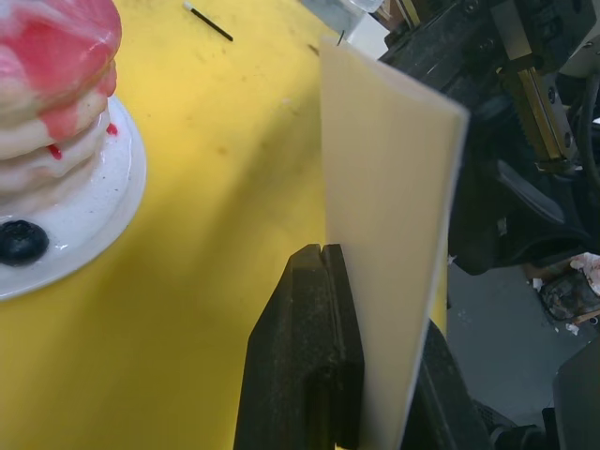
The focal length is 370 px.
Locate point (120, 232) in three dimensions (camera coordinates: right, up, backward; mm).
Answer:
(-63, -4, -131)

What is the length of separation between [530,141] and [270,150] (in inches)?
5.35

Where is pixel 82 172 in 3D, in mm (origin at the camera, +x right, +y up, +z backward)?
(-76, 16, -129)

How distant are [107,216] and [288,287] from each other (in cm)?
9.1

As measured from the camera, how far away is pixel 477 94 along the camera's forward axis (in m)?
0.13

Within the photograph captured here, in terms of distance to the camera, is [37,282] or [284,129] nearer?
[37,282]

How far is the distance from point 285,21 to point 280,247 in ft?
0.83

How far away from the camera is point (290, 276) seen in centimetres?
7.2

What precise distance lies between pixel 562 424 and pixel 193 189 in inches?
10.24

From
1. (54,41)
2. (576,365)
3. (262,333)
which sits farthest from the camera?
(576,365)

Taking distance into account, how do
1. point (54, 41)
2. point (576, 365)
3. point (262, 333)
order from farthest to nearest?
point (576, 365) > point (54, 41) > point (262, 333)

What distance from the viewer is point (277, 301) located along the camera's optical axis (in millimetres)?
68

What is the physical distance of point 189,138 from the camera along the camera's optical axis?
0.631 feet

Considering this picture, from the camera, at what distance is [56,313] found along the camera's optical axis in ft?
0.39

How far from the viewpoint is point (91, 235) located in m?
0.12

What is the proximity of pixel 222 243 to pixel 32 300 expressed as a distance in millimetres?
73

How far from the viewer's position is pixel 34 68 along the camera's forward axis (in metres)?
0.09

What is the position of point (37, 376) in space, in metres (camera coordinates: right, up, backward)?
(-0.077, -0.046, -0.107)

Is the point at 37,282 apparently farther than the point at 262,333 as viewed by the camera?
Yes

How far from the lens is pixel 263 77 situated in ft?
0.88

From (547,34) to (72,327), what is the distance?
0.566 feet

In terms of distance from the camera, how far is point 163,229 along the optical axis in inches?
6.13

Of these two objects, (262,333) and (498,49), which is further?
(498,49)
